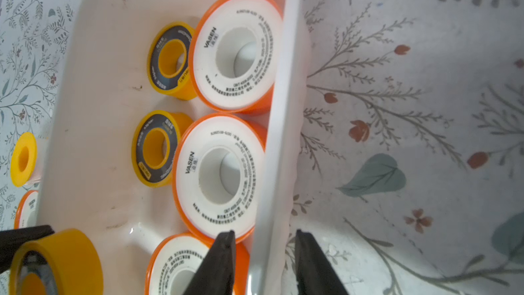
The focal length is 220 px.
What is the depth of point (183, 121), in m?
0.168
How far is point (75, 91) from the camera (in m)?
0.153
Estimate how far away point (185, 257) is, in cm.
14.1
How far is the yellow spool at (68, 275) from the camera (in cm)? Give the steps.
Physical span ≈ 5.0 cm
Edge pixels: (10, 275), (102, 275)
Apparent span = 102 − 10 = 92 px
Depth = focal length × physical span ÷ apparent span = 220 × 5.0 ÷ 92 = 12.0 cm
